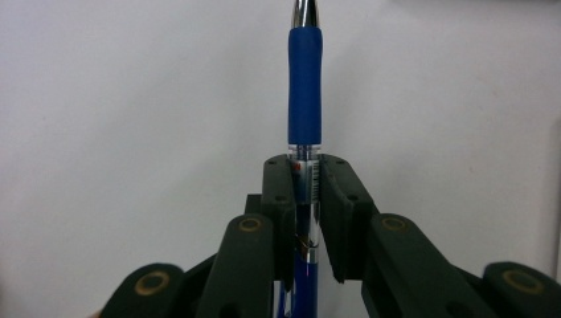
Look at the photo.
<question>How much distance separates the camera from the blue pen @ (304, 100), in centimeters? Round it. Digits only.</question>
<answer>9</answer>
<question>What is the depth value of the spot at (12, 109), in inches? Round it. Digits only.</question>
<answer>6</answer>
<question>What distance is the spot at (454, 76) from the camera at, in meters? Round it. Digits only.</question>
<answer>0.15</answer>
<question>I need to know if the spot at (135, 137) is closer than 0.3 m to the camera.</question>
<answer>yep</answer>
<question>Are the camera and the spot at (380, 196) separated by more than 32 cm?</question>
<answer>nope</answer>
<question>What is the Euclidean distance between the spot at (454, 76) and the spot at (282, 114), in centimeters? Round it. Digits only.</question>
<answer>9</answer>
